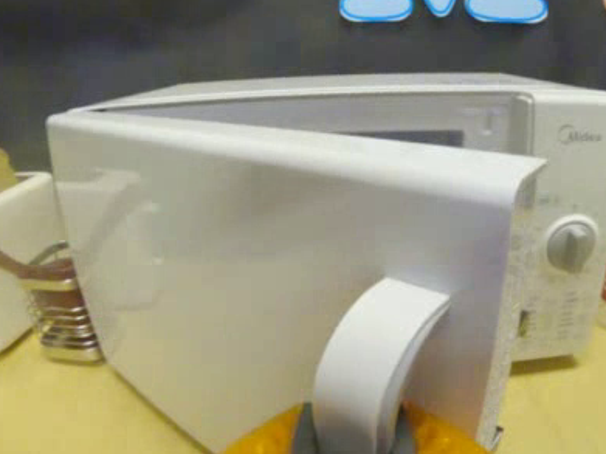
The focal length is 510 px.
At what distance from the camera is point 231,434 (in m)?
0.258

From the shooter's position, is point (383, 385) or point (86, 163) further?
point (86, 163)

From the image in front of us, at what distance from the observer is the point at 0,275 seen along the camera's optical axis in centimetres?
47.4

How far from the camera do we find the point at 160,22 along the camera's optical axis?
714 millimetres

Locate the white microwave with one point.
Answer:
[552, 178]

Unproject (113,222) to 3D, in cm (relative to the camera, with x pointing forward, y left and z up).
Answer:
(27.9, 11.2, 0.2)

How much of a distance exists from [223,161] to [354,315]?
0.274 feet

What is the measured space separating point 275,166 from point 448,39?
2.345 feet

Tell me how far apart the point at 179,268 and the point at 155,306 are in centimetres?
5.4

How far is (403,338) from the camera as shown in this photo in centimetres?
12.0

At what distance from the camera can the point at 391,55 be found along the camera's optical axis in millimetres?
757

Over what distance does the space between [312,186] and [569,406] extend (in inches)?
13.98

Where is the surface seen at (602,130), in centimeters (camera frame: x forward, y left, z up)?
(30.6, -21.6, 7.6)

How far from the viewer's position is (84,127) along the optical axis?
0.920 ft

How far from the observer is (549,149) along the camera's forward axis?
1.044 ft

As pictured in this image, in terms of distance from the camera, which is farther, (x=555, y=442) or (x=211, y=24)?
(x=211, y=24)

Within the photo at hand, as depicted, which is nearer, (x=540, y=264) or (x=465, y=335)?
(x=465, y=335)

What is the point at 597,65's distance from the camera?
71.6cm
